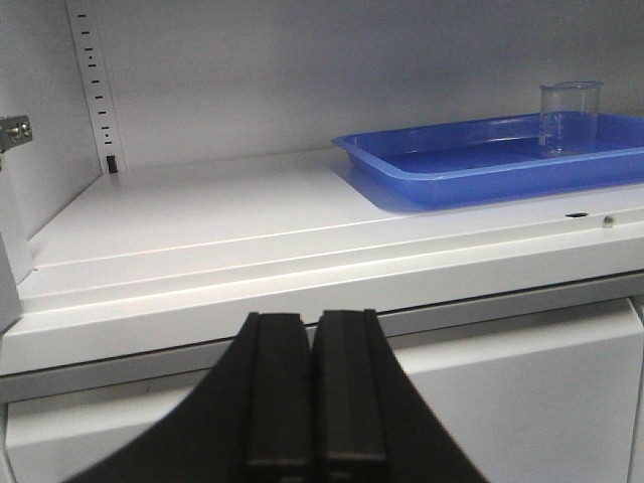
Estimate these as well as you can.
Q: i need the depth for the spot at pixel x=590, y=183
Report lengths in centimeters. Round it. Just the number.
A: 41
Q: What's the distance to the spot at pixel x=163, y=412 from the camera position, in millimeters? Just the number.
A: 296
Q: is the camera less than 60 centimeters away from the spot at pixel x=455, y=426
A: yep
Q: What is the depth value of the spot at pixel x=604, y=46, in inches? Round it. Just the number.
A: 30
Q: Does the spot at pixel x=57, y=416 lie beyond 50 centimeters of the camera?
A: nope
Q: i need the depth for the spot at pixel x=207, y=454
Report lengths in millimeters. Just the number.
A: 68
